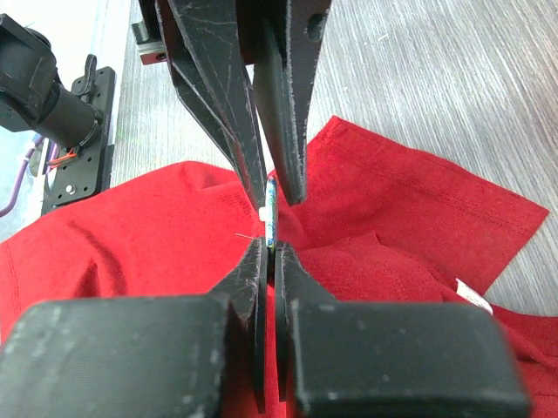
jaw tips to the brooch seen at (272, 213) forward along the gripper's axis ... 8 millimetres
